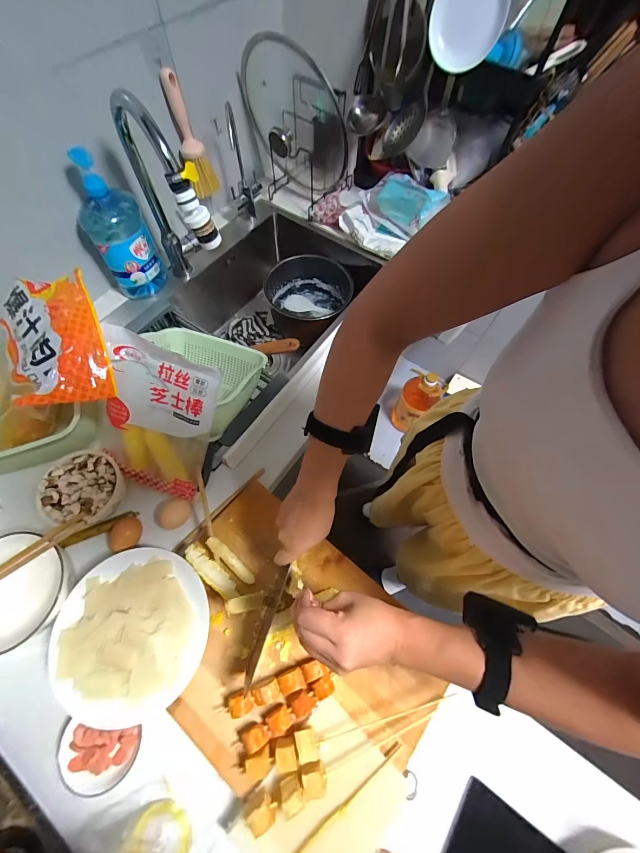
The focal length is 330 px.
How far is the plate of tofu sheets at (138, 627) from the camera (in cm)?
46.9
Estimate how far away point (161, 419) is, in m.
0.509
